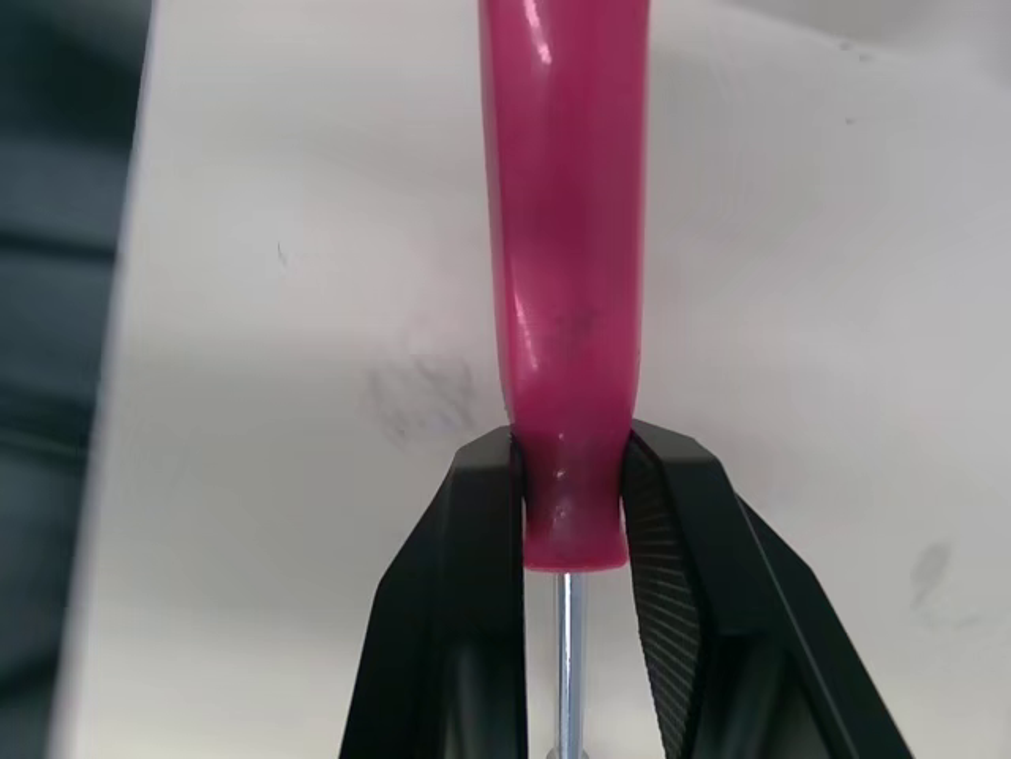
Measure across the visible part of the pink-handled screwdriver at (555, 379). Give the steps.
Real size ≈ 1.9 cm
Edges: (501, 379), (637, 379)
Apparent size = 637 - 501 = 136 px
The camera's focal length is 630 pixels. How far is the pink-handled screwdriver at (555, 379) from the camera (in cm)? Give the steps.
Distance from the camera = focal length · real size / apparent size = 630 · 1.9 / 136 = 8.8 cm
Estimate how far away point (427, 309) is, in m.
0.130
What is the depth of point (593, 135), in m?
0.076
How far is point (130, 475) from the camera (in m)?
0.136
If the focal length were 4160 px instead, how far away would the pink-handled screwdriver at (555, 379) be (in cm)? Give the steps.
Distance from the camera = focal length · real size / apparent size = 4160 · 1.9 / 136 = 58.1 cm
